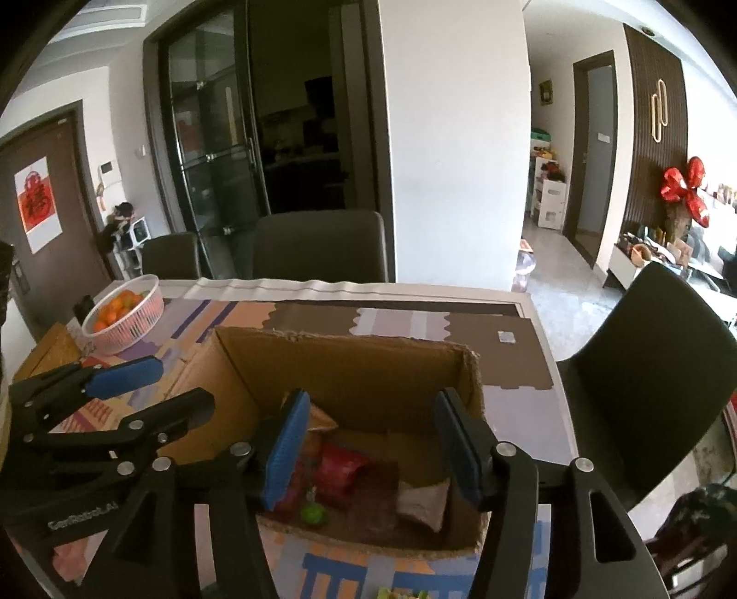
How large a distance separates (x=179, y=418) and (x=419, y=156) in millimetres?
1202

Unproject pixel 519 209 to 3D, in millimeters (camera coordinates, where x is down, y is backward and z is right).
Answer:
(-474, -1064, 647)

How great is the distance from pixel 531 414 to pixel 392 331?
24.6 centimetres

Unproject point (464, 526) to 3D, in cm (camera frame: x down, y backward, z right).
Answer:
(13.2, -13.7, 5.8)

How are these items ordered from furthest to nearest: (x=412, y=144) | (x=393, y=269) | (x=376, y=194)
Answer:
(x=393, y=269), (x=376, y=194), (x=412, y=144)

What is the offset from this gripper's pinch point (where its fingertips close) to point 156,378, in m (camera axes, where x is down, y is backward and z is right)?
(0.004, -0.014, -0.142)

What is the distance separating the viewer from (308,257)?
68.7cm

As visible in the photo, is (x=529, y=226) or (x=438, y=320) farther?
(x=529, y=226)

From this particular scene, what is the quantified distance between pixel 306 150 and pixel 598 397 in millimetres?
3372

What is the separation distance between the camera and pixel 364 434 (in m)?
0.30

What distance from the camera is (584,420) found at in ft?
1.57

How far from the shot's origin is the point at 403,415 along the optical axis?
265mm

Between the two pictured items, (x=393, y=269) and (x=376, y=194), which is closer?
(x=376, y=194)

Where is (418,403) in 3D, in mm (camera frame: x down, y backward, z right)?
(79, -249, 42)

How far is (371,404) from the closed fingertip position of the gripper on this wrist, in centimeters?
14.0

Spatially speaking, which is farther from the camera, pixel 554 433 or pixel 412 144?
pixel 412 144

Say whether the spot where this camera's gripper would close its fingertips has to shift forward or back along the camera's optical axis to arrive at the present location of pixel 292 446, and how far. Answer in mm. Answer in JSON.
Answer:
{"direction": "back", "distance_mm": 39}

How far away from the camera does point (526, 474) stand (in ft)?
0.20

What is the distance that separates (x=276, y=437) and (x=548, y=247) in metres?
3.00

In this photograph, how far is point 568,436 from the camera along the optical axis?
26.4 cm

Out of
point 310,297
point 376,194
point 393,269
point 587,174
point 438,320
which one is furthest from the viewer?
point 587,174

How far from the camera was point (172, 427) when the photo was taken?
9.2 centimetres

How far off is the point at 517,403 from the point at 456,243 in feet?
3.42

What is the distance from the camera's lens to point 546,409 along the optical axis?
0.30 meters

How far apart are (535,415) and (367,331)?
0.28 metres

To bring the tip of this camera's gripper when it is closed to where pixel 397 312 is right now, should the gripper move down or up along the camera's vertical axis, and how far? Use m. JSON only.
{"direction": "up", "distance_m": 0.045}

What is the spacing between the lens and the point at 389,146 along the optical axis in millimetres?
1025
